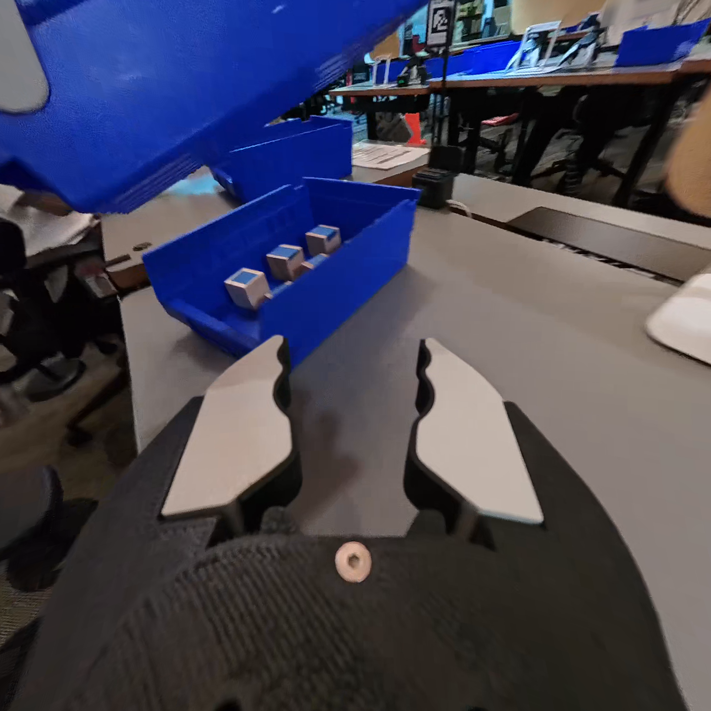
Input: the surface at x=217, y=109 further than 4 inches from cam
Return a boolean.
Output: True
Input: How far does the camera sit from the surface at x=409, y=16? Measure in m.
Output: 0.170 meters, roughly.
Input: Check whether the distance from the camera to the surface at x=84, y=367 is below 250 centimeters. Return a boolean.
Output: True
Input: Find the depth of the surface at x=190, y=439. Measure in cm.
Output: Around 7.7 centimeters.
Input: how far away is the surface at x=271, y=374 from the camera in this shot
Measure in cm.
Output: Somewhere near 10.1 centimeters.
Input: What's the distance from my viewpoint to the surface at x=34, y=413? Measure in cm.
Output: Approximately 130.4 centimeters.
